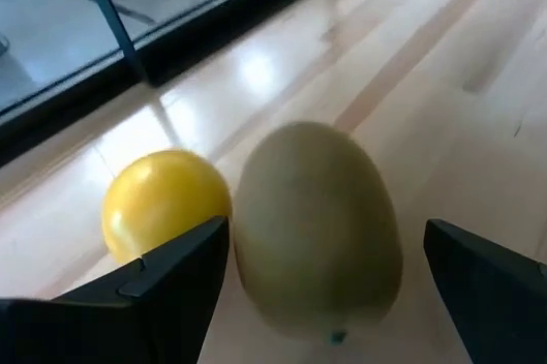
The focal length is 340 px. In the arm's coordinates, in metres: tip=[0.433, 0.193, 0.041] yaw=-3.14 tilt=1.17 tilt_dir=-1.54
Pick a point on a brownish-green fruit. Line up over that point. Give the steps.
Brownish-green fruit: at (317, 235)
Spot straight below the gripper: (330, 239)
Offset right in the image ≈ -0.004 m
Offset up in the image ≈ -0.015 m
Image right, in the arm's axes = (cos(yaw), sin(yaw)) = (cos(-3.14), sin(-3.14)) = (-1.000, -0.002)
Image up, in the arm's axes = (-sin(yaw), cos(yaw)) = (0.002, -1.000)
Move = offset right * image right + offset up * image up = -0.004 * (-1.000, -0.002) + (-0.015) * (0.002, -1.000) = (0.004, 0.015) m
Goal = tip + move = (0.433, 0.193) + (0.004, 0.015) = (0.437, 0.208) m
Length of the move = sqrt(0.004^2 + 0.015^2) = 0.016 m
Lined up to begin with (within 0.02 m)? 0.016 < 0.02, so yes
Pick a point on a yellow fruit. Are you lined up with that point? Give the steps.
Yellow fruit: at (162, 203)
Spot straight below the gripper: (330, 239)
Offset right in the image ≈ -0.051 m
Offset up in the image ≈ 0.003 m
Image right, in the arm's axes = (cos(yaw), sin(yaw)) = (cos(-3.14), sin(-3.14)) = (-1.000, -0.002)
Image up, in the arm's axes = (-sin(yaw), cos(yaw)) = (0.002, -1.000)
Move = offset right * image right + offset up * image up = -0.051 * (-1.000, -0.002) + 0.003 * (0.002, -1.000) = (0.051, -0.003) m
Goal = tip + move = (0.433, 0.193) + (0.051, -0.003) = (0.484, 0.190) m
Length of the move = sqrt(0.051^2 + (-0.003)^2) = 0.051 m
Lined up (within 0.02 m)? 0.051 >= 0.02, so no
